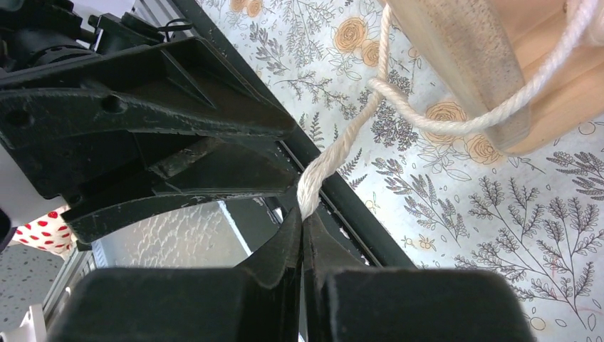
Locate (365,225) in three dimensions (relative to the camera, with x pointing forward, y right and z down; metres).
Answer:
(0.316, 0.062, 0.052)

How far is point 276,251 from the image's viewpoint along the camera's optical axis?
3.46 inches

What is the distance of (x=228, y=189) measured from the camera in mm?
171

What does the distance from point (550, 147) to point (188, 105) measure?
0.846 feet

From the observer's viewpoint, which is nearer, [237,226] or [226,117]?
[226,117]

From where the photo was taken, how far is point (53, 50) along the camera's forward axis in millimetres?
184

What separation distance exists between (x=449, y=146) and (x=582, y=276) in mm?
132

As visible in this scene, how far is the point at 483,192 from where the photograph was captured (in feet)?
0.839

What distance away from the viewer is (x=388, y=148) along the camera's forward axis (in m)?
0.306

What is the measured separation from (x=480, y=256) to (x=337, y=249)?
0.711 ft

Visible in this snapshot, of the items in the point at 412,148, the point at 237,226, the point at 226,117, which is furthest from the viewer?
the point at 237,226

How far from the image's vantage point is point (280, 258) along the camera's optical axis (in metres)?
0.083

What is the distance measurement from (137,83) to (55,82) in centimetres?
3.3

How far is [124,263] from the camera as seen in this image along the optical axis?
57.8 centimetres

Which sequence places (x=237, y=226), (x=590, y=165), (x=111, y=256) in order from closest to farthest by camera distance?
(x=590, y=165), (x=237, y=226), (x=111, y=256)

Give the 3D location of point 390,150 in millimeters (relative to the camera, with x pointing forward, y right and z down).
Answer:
(304, 85, -24)

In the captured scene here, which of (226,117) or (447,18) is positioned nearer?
(447,18)

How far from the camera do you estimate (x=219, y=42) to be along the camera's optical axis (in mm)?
475

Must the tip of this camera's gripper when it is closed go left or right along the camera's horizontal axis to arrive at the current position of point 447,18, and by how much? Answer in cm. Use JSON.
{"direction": "right", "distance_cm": 4.3}

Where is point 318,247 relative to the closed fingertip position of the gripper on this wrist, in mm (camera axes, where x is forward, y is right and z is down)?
(-58, 5, 3)

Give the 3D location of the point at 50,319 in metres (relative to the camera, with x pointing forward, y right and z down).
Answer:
(0.767, -0.641, 0.365)

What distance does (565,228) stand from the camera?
0.734 ft

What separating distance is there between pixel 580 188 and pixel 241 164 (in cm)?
24.1

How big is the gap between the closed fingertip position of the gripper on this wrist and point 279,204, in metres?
0.231

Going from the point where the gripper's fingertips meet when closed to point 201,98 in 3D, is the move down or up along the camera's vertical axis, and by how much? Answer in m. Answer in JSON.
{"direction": "up", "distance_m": 0.056}

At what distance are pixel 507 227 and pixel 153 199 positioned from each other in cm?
25.8

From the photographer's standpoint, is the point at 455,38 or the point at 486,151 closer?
the point at 455,38
